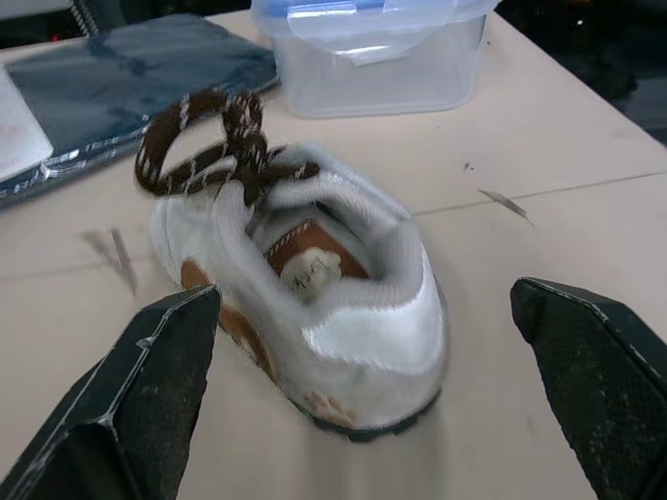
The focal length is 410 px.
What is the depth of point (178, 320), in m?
0.078
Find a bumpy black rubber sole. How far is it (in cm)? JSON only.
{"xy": [355, 434], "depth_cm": 13.4}
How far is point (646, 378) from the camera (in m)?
0.061
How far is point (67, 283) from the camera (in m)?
0.203
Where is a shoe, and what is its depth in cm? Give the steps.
Pixel: (316, 259)
Edge pixels: (164, 114), (436, 396)
Apparent size = √((436 - 164)² + (396 - 114)²) = 392 px
Physical size ≈ 12.0 cm
Distance = focal length × physical size / apparent size = 410 × 12.0 / 392 = 12.6 cm
